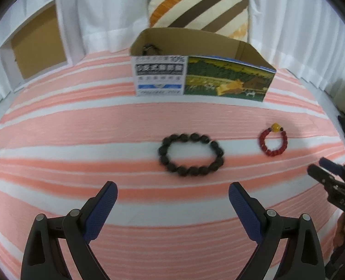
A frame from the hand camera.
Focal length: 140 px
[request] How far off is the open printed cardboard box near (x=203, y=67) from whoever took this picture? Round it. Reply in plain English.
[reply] Seen from the camera, the open printed cardboard box near (x=203, y=67) lies at a depth of 8 inches.
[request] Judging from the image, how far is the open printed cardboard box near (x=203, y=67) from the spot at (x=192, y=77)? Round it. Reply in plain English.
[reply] The distance from the open printed cardboard box near (x=203, y=67) to the spot at (x=192, y=77) is 1 inch.
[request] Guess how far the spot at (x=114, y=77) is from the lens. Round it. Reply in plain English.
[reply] The spot at (x=114, y=77) appears at a camera distance of 11 inches.
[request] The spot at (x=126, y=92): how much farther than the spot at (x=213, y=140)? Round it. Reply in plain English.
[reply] The additional distance from the camera to the spot at (x=126, y=92), beyond the spot at (x=213, y=140), is 2 inches.
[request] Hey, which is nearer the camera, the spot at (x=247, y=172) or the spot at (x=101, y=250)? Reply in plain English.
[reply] For the spot at (x=247, y=172) versus the spot at (x=101, y=250), closer to the camera is the spot at (x=101, y=250).
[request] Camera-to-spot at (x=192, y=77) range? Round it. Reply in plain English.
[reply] The spot at (x=192, y=77) has a depth from the camera of 9 inches.
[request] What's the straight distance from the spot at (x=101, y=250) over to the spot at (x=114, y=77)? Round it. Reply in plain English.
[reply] A straight line from the spot at (x=101, y=250) to the spot at (x=114, y=77) would be 13 inches long.
